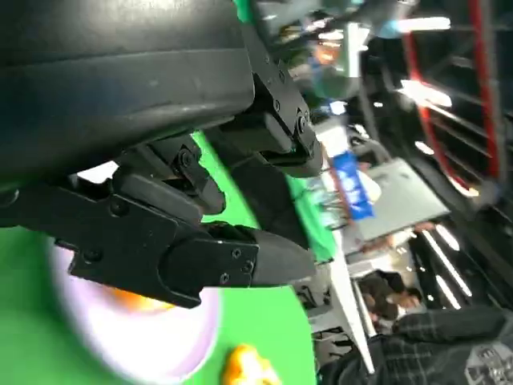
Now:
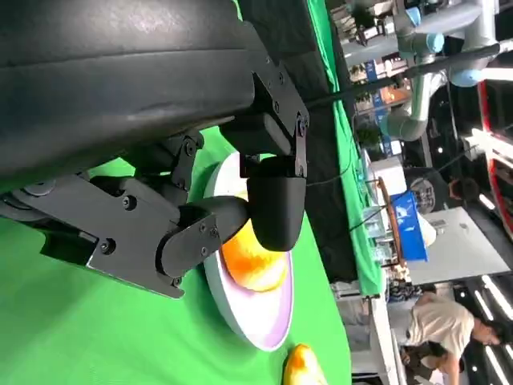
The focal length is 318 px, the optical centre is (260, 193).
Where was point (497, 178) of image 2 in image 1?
[431, 125]
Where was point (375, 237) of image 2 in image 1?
[320, 202]
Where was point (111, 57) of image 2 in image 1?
on the gripper
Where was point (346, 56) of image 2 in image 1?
[269, 18]
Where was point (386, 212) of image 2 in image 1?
[330, 175]
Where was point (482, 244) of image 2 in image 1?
[422, 190]
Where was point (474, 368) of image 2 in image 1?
[430, 299]
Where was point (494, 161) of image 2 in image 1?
[426, 109]
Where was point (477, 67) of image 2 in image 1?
[397, 17]
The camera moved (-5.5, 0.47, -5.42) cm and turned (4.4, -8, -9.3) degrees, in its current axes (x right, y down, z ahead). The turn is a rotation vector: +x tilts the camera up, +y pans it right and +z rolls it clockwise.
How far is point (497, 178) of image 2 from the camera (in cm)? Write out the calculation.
In image 1: (431, 125)
Lens distortion: small
Corrected for the turn = (431, 125) rotated by (-4.4, 8, 9.3) degrees = (499, 179)
Shift in x = 499 − 497 = 2 px, too small to triangulate
Depth by eye ≈ 539.4 cm
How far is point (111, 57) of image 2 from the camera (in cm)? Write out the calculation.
In image 1: it moves with the camera, so can't triangulate
Depth by eye ≈ 5.7 cm
